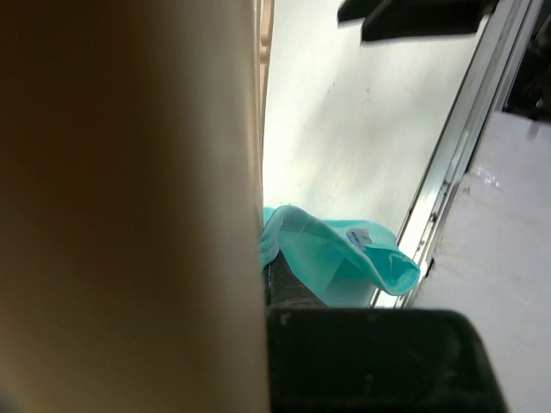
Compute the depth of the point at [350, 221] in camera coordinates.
It's 0.409 metres away.
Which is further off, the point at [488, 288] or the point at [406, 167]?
The point at [406, 167] is further away.
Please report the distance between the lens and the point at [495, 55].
Estimated at 0.434 metres.
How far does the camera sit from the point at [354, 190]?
Depth: 0.419 metres.
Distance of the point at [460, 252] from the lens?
About 0.372 metres from the camera.
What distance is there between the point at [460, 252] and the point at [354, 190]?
0.136 metres or so.
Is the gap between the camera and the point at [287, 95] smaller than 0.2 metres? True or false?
false
